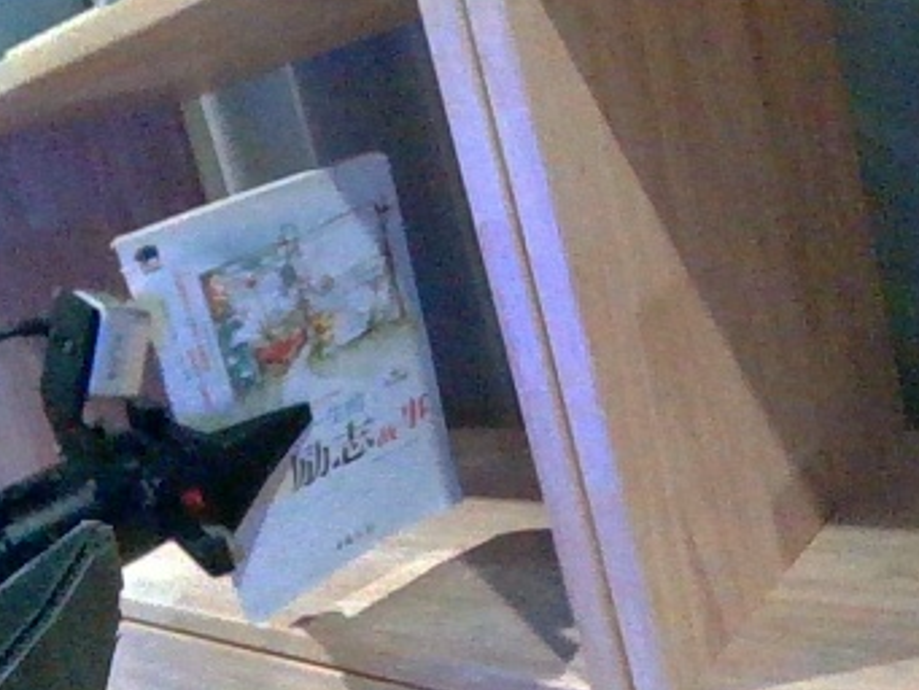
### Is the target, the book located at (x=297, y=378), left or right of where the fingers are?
Easy: left.

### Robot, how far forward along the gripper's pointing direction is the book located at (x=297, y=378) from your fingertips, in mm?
Close to 342 millimeters.

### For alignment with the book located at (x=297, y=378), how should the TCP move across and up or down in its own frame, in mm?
It's 85 millimeters to the left and 203 millimeters down.

